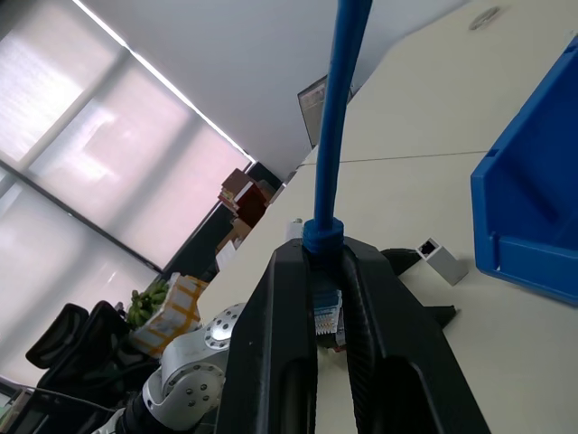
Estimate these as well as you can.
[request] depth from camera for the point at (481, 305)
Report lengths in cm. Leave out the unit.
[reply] 24.3
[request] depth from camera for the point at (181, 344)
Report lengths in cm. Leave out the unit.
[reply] 30.8
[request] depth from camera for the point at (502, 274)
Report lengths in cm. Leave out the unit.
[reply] 20.0
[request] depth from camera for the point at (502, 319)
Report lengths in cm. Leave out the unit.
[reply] 22.5
